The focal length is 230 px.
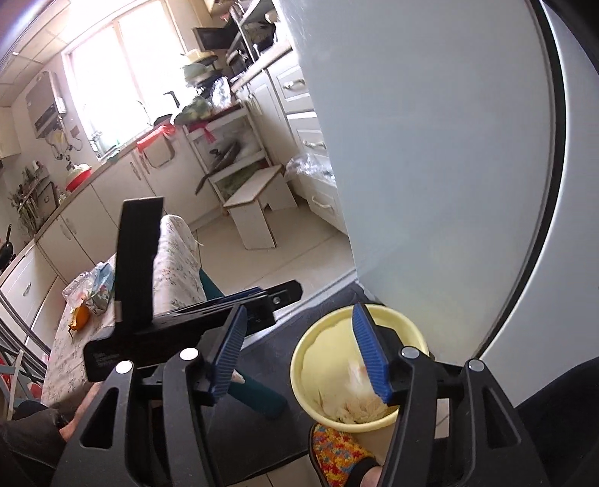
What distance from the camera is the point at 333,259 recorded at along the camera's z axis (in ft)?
2.909

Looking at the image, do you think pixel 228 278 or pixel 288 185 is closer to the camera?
pixel 228 278

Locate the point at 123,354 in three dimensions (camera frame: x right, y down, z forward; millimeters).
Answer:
(-94, 58, 88)

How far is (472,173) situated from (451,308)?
0.747 feet

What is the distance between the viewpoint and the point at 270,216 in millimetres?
1321

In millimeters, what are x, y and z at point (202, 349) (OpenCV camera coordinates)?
(-37, 40, 77)

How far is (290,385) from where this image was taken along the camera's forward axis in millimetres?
541

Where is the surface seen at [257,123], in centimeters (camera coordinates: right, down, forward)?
(-22.7, -66.2, 114.9)

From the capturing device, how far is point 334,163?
0.423 m

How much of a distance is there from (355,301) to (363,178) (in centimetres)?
43.6

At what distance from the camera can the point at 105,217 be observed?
3.836ft

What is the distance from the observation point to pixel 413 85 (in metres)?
0.175

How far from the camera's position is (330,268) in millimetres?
853

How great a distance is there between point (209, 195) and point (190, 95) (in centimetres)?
92.3

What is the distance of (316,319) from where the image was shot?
0.688 m

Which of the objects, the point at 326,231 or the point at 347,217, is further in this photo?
the point at 326,231

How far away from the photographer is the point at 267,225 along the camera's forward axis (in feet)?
3.328

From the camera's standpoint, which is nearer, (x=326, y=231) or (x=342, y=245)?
(x=342, y=245)

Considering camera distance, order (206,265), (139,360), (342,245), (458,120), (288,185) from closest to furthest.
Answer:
(139,360) → (458,120) → (342,245) → (206,265) → (288,185)

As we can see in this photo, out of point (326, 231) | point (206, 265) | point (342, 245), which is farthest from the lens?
point (206, 265)

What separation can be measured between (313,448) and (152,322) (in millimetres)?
454

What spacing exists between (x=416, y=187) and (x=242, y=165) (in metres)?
1.150

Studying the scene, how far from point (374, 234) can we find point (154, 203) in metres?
0.385
